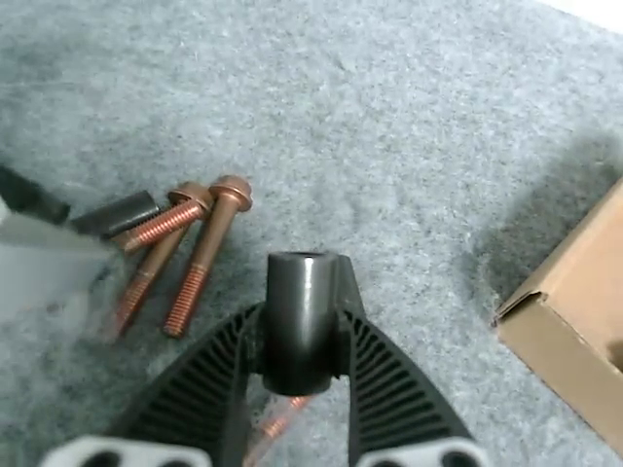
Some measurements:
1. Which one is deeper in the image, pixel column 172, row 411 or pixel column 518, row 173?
pixel column 518, row 173
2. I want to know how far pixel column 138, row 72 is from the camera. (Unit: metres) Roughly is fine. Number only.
0.23
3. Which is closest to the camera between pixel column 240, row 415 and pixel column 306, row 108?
pixel column 240, row 415
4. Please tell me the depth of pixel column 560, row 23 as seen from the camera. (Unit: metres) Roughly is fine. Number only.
0.32
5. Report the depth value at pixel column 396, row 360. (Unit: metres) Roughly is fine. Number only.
0.10
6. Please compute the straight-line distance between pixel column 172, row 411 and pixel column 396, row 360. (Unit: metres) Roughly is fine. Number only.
0.05
